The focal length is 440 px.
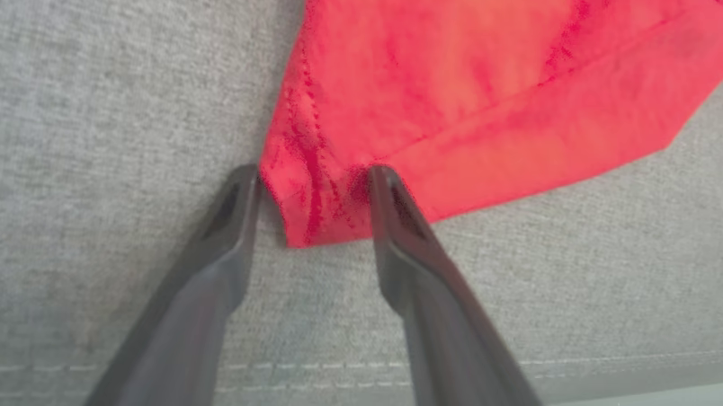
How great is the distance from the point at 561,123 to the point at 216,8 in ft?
0.34

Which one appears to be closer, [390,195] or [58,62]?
[58,62]

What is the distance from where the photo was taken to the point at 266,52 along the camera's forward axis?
0.306 ft

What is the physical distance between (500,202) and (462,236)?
0.053 feet

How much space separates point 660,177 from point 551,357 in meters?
0.08

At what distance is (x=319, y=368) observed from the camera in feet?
0.36

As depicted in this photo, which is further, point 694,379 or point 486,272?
point 694,379

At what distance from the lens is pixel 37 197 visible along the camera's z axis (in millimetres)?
73

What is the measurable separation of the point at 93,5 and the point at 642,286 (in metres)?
0.19

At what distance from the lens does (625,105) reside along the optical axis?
0.15 m

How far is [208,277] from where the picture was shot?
0.240 feet

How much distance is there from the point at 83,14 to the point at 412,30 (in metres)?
0.07

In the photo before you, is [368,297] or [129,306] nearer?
[129,306]

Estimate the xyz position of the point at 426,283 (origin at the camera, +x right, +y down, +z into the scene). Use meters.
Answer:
(0.011, 0.013, 0.077)

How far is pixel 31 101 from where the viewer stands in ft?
0.23

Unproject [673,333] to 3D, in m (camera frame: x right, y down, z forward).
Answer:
(0.115, 0.048, 0.182)

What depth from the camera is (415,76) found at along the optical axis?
0.11 meters

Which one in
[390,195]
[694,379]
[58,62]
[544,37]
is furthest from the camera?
[694,379]

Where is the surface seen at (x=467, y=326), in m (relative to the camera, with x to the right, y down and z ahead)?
(0.016, 0.019, 0.072)

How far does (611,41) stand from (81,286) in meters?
0.15

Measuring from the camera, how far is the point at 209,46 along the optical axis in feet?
0.28

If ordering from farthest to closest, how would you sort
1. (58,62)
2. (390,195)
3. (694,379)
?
(694,379)
(390,195)
(58,62)

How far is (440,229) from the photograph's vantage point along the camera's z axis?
0.416ft
